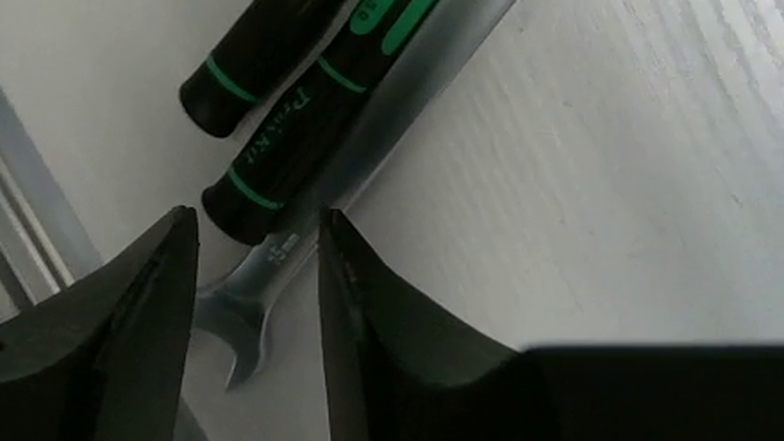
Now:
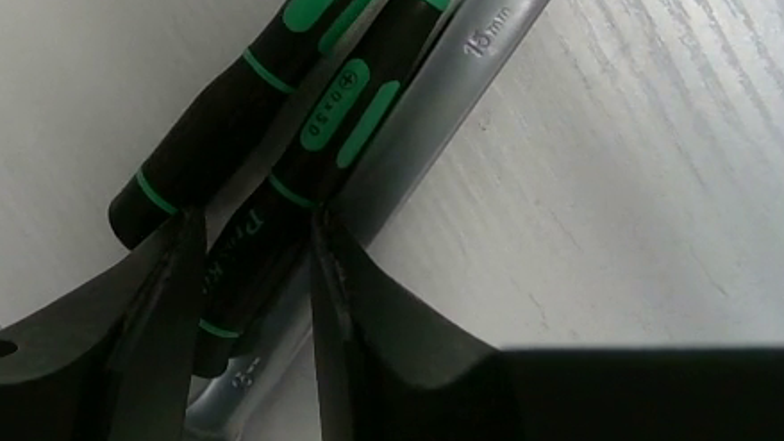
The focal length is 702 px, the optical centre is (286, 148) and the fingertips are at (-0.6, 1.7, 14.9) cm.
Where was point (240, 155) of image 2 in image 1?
[302, 45]
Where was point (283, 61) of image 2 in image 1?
out of view
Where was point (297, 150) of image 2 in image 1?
[345, 34]
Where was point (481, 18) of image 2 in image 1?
out of view
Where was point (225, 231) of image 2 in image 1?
[275, 107]
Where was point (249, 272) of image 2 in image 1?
[291, 147]
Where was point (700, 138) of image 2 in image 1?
[728, 49]
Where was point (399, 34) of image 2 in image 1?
out of view
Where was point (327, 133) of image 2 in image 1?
[375, 18]
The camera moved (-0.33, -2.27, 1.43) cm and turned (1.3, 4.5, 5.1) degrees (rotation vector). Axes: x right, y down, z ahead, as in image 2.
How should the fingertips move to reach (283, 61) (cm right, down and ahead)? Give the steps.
Match in image 1: out of view, so can't triangulate
Depth ≈ 13.9 cm
Right of the camera = (x − centre x) × depth ÷ focal length = (283 − 286) × 13.9 ÷ 702 = -0.1 cm
Down from the camera = (y − centre y) × depth ÷ focal length = (61 − 148) × 13.9 ÷ 702 = -1.7 cm
From the fingertips = (right, down, depth) − fingertips = (-0.1, -1.7, 13.9) − (-0.6, 1.7, 14.9) = (0.5, -3.4, -1.0) cm
Would closing now pinch that exact spot? no
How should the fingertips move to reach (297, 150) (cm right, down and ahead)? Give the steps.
Match in image 1: (345, 34)
Lens distortion: small
With the camera's turn undone = (345, 34) rotated by (-1.3, -4.5, -5.1) degrees = (280, 48)
Disparity in y = 48 − 150 = -102 px
Pixels from centre = 48 − 148 = -100 px
Depth = (focal length × move down − pixels from centre × move ahead) ÷ disparity = (702 × (-2.27) − (-100) × 1.43) ÷ (-102) = (-1593.54 − (-143)) ÷ (-102) = -1450.54 ÷ (-102) = 14.2 cm
Right of the camera = (x − centre x) × depth ÷ focal length = (297 − 286) × 14.2 ÷ 702 = 0.2 cm
Down from the camera = (y − centre y) × depth ÷ focal length = (150 − 148) × 14.2 ÷ 702 = 0.0 cm
From the fingertips = (right, down, depth) − fingertips = (0.2, 0.0, 14.2) − (-0.6, 1.7, 14.9) = (0.8, -1.7, -0.7) cm
Would closing now pinch that exact spot? maybe
